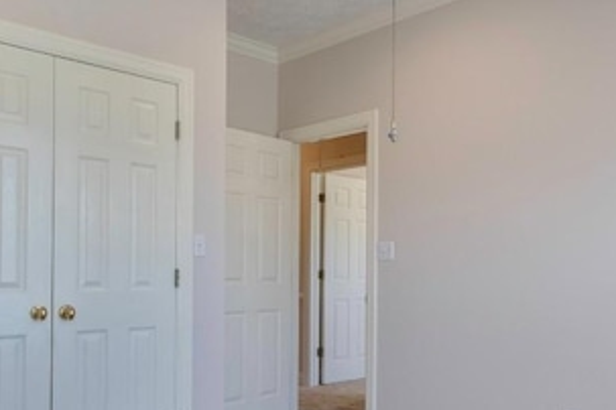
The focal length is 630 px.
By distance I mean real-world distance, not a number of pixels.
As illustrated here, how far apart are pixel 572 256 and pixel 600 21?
1.12 metres

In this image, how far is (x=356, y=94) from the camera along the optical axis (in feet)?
13.8

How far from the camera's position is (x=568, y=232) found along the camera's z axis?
3062 millimetres

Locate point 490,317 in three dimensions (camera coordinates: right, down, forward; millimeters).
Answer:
(995, 619, 3336)

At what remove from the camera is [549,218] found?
10.3 feet

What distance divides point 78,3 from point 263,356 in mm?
2510

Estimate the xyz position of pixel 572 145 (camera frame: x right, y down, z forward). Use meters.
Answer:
(1.30, -0.28, 3.09)

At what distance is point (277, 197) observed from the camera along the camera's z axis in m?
4.54

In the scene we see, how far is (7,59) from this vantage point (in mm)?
2678

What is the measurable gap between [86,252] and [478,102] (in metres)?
2.20

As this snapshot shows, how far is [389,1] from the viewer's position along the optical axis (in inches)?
152

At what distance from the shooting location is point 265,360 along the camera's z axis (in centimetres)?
434

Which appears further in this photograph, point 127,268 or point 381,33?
point 381,33

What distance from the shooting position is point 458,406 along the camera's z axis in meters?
3.43

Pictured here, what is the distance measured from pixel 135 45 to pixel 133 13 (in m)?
0.15

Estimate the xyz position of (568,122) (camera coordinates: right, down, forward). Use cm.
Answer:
(128, -39, 312)

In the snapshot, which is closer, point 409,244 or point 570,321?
point 570,321

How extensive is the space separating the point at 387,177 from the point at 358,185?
7.52ft

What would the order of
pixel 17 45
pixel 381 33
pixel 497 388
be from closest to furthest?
pixel 17 45
pixel 497 388
pixel 381 33

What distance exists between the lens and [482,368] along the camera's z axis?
334 cm

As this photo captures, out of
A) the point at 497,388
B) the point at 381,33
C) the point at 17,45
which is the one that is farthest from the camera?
the point at 381,33

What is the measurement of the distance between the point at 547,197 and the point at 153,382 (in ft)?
7.10

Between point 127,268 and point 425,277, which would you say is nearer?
point 127,268
